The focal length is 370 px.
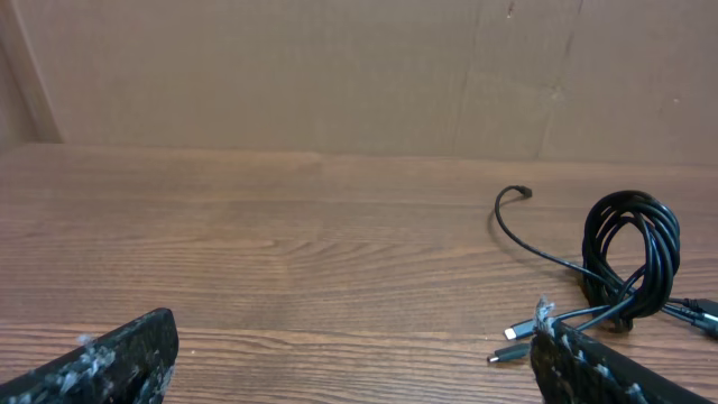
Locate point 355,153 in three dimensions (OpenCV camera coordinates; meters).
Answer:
(-0.008, -0.083, 0.614)

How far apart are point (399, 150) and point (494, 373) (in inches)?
15.86

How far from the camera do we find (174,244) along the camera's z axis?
39.4cm

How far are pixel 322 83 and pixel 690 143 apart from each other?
2.028 feet

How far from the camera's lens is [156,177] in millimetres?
526

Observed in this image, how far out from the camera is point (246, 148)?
61.3 centimetres

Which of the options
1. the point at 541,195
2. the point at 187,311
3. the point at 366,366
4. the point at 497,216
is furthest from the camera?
the point at 541,195

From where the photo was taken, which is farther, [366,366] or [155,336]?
[366,366]

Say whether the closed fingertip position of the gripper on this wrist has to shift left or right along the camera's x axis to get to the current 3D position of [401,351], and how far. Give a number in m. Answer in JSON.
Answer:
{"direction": "right", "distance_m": 0.033}

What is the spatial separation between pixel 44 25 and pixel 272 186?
408mm

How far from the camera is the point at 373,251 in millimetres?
391

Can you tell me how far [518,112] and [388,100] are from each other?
20.8 cm

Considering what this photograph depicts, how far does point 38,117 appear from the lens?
1.940ft

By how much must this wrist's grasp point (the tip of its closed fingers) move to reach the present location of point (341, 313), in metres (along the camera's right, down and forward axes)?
(-0.015, 0.062, 0.220)

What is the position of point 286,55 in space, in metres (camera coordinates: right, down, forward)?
(-0.108, -0.217, 0.535)

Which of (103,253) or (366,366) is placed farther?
(103,253)

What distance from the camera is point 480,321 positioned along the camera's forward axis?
31.2cm

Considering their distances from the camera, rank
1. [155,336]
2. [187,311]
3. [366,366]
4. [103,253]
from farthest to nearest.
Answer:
[103,253] > [187,311] > [366,366] > [155,336]

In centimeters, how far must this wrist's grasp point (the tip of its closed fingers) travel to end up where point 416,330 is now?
22.4

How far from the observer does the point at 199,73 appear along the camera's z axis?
1.809 ft

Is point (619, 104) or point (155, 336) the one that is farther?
point (619, 104)

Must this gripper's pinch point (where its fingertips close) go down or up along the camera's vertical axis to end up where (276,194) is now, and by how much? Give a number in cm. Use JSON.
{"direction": "up", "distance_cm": 4.4}

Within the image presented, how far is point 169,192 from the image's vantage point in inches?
19.23

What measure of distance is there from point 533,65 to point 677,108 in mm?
254

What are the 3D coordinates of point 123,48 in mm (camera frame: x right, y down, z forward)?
(-350, -229, 536)

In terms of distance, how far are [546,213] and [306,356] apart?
353 mm

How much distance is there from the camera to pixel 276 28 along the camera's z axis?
1.697 ft
